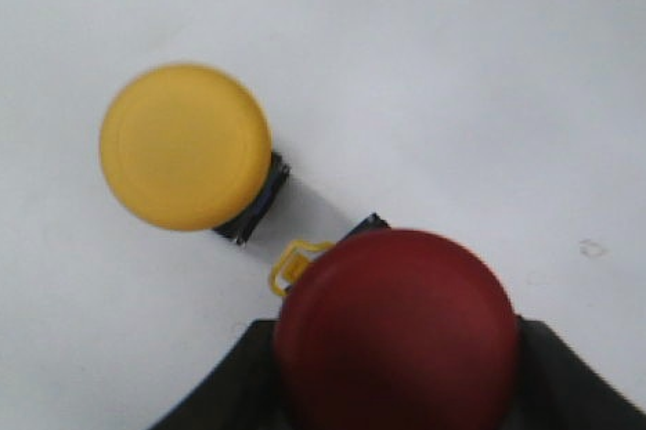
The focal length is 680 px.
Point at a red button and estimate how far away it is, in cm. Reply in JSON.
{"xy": [396, 333], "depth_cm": 10.4}
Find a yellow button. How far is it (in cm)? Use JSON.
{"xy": [184, 140], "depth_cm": 16.0}
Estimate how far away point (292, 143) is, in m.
0.239
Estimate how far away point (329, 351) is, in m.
0.104
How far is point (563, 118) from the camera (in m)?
0.251
